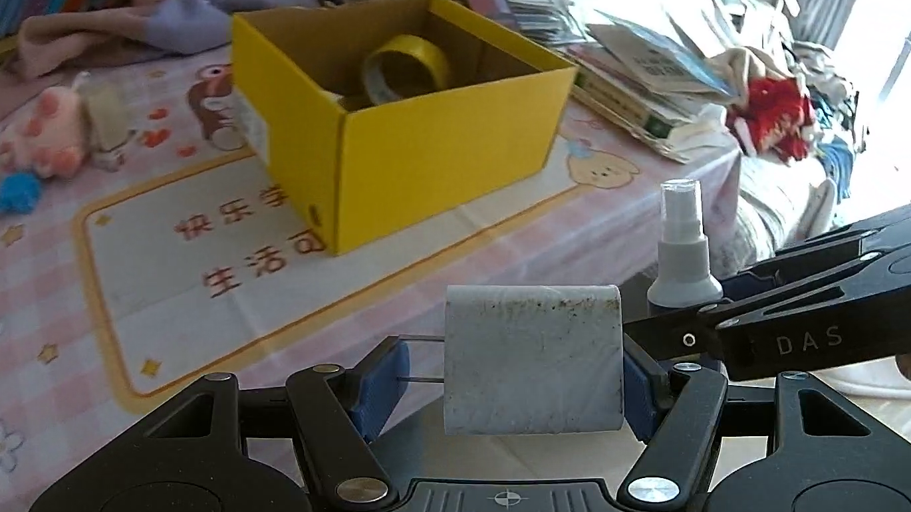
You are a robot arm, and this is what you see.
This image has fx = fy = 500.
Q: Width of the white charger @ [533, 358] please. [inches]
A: Best guess: 1.8 inches.
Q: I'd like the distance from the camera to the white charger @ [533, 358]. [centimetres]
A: I'd say 12.4 centimetres.
